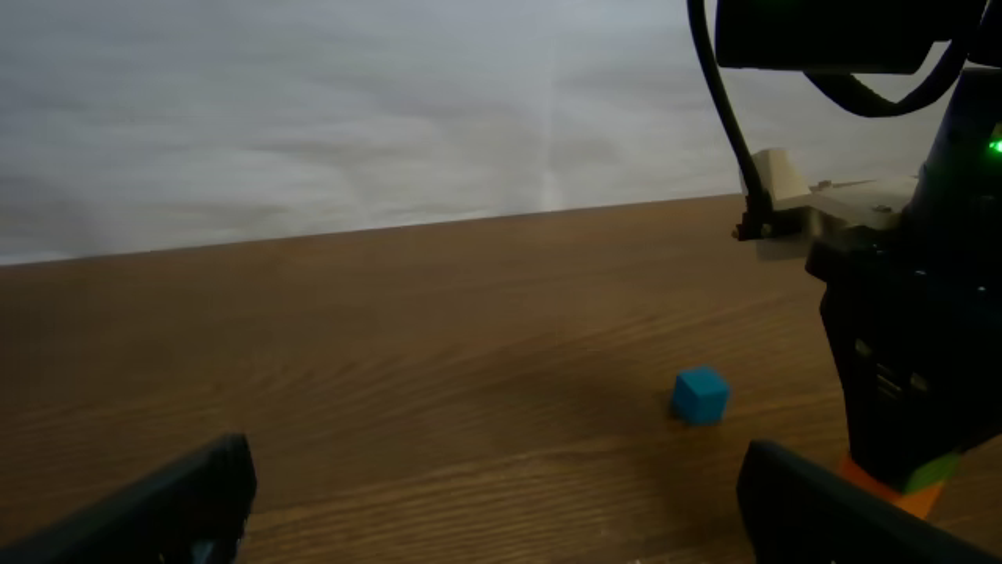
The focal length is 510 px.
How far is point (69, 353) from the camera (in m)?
0.414
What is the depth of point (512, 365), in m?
0.407
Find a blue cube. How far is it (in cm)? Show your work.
Location: (700, 394)
Edge pixels: (672, 395), (728, 395)
Span in the image = 728 - 672 = 56 px
True span ~ 3.7 cm
Distance = focal length * true span / span in the image = 510 * 3.7 / 56 = 33.7 cm
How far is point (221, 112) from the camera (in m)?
0.532
